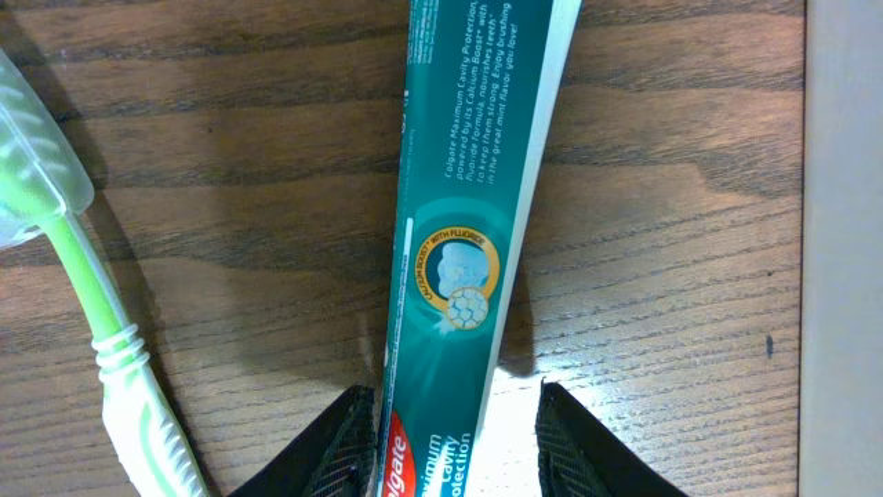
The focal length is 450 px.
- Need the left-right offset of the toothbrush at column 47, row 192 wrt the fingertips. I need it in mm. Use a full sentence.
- The side offset from the fingertips to the toothbrush at column 47, row 192 works out to 70 mm to the left.
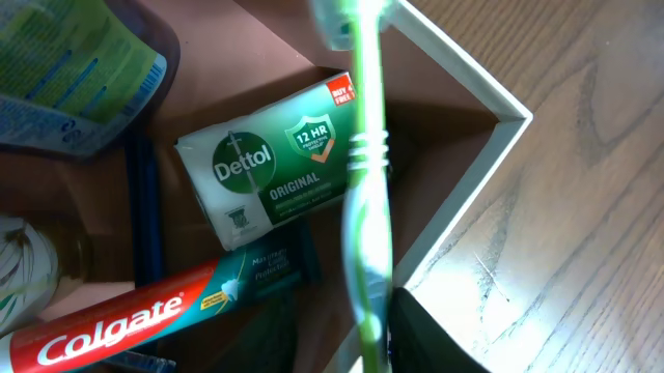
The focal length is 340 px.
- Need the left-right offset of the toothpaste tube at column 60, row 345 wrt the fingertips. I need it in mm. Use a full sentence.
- The side offset from the fingertips to the toothpaste tube at column 60, row 345 works out to 95 mm to the left.
